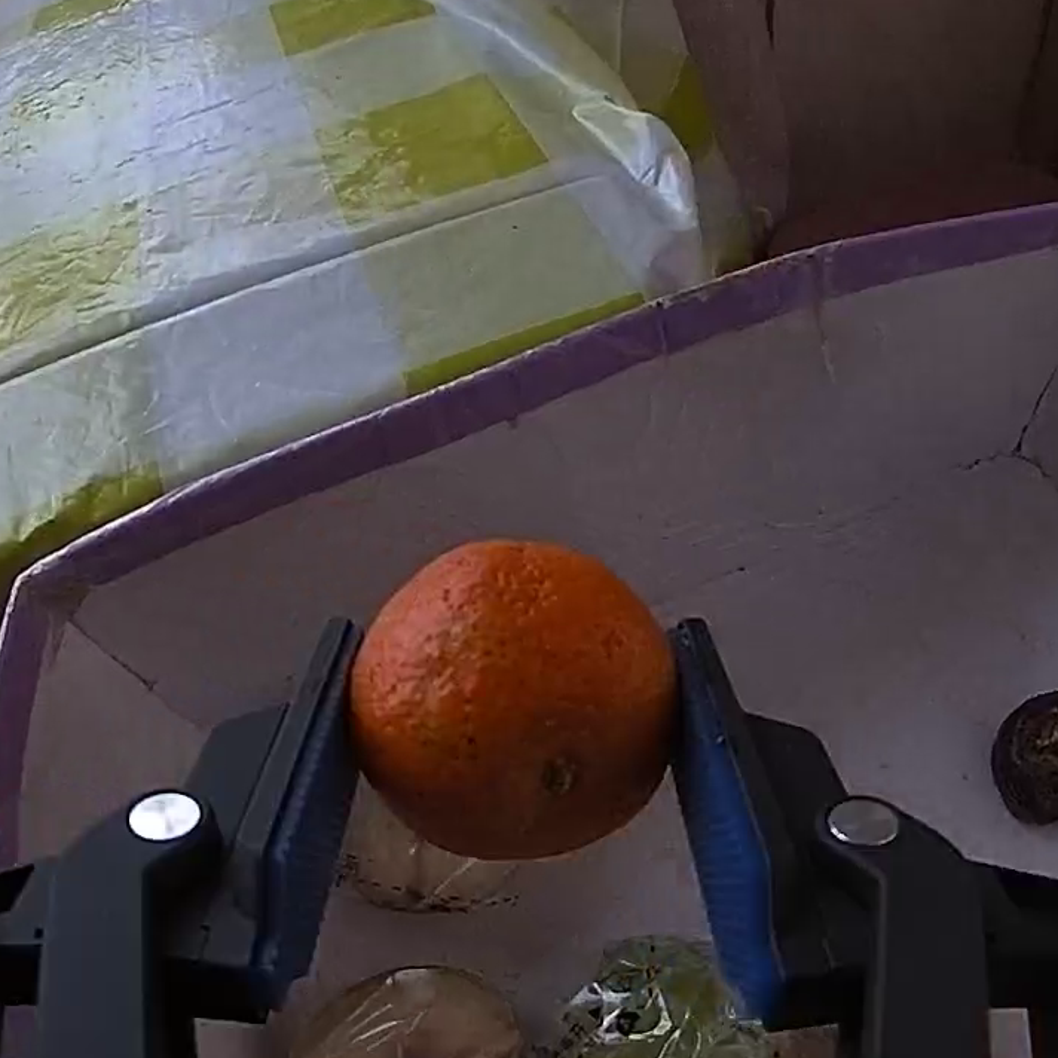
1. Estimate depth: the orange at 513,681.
9.7 centimeters
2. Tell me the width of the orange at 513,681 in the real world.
3.8 centimeters
